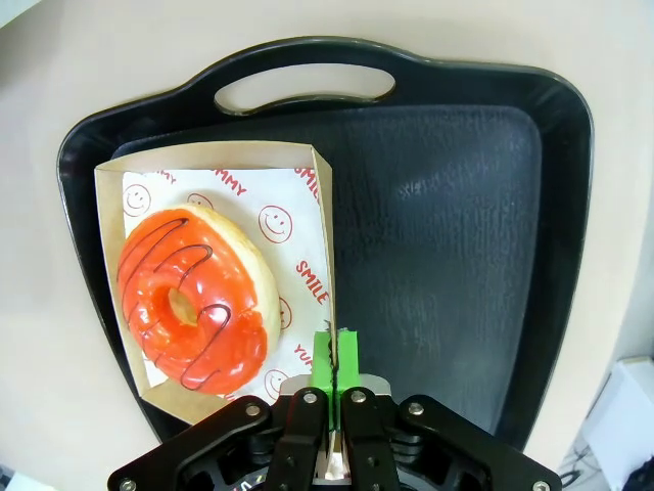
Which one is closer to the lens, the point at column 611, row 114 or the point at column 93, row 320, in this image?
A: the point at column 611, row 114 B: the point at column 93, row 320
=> A
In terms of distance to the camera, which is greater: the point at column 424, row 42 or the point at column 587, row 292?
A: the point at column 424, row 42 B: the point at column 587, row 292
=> B
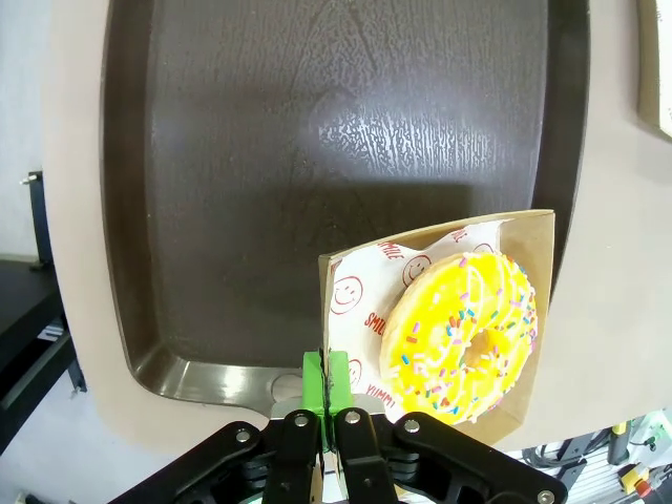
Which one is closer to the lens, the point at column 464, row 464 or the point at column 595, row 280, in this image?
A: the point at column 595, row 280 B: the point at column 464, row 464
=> B
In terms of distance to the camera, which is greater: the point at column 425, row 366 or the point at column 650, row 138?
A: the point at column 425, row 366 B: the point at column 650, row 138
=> B
